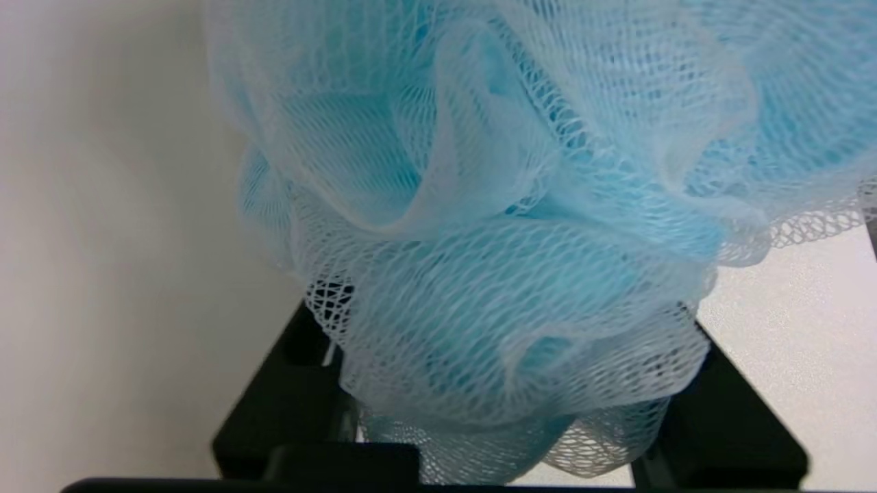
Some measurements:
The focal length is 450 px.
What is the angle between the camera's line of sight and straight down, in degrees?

7°.

